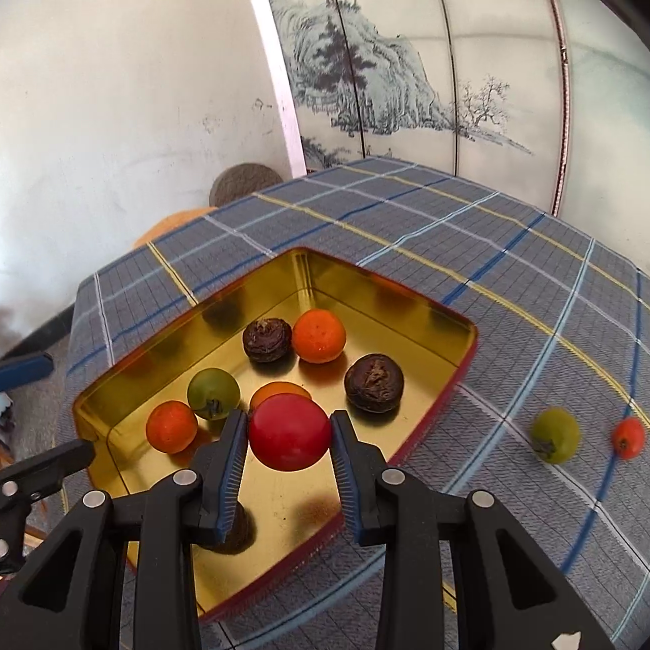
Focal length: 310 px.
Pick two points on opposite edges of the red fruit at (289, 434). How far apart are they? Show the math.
Real size: about 3.0 cm
Opposite edges: (288, 472), (292, 393)
Size in pixels = sqrt((292 - 288)^2 + (472 - 393)^2) = 79 px
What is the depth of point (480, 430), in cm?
16.8
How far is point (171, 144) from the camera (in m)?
1.277
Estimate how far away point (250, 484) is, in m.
0.177
